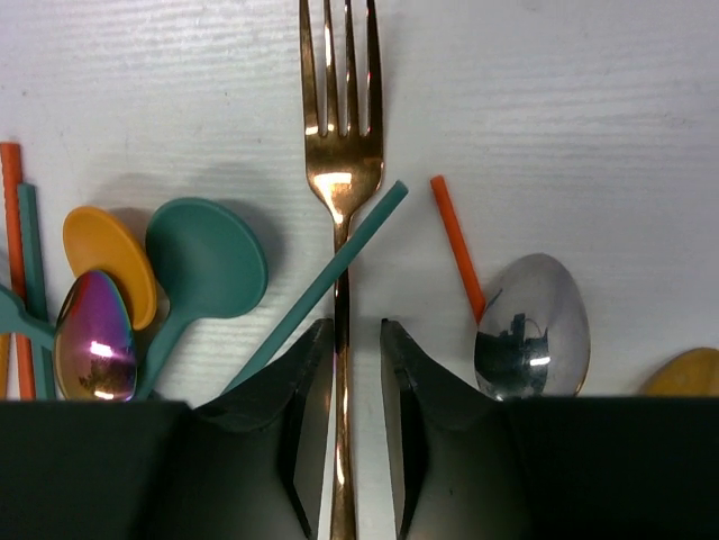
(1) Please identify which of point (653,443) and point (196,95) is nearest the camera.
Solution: Point (653,443).
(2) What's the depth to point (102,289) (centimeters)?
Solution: 14 cm.
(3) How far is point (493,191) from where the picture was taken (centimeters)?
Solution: 13 cm.
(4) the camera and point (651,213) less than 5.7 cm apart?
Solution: Nope.
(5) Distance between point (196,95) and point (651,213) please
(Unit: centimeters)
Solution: 14 cm.
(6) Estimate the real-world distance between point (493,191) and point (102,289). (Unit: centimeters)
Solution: 13 cm.
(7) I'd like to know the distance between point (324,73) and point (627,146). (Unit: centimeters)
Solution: 9 cm.
